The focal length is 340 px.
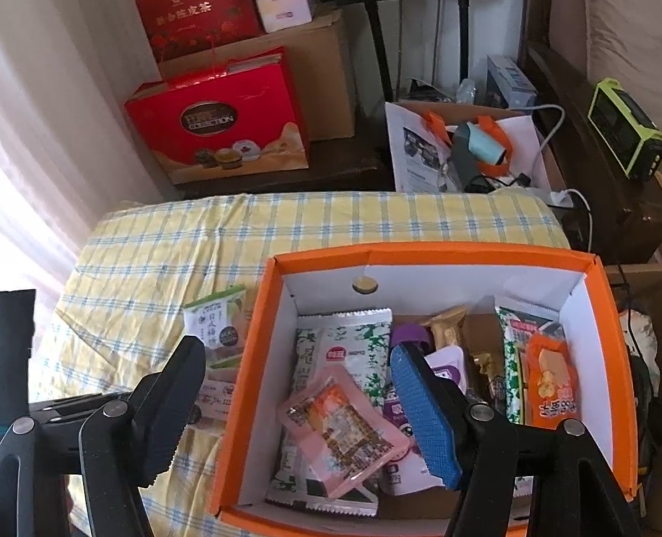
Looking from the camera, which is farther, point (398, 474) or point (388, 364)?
point (388, 364)

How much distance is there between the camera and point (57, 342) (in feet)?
1.00

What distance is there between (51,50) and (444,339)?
59.5 centimetres

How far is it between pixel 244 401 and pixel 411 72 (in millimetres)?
996

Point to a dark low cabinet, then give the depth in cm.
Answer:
(283, 177), 66.9 cm

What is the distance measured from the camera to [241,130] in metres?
0.59

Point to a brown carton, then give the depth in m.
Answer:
(327, 56), 0.543 m

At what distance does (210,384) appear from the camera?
244 millimetres

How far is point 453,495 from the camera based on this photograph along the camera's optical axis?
0.19 m

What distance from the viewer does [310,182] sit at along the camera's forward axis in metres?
0.66

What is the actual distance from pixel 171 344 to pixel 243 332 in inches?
3.03

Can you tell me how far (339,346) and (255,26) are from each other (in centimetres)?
59.7

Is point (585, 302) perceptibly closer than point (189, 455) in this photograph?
Yes

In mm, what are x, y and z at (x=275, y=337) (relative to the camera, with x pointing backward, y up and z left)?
(-225, -47, 37)

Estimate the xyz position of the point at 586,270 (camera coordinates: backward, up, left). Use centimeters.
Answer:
(-20.6, -0.4, -19.6)

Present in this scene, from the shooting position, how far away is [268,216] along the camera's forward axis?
359 mm

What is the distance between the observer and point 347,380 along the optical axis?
8.73 inches

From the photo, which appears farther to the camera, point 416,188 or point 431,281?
point 416,188

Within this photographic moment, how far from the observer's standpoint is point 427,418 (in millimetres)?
84
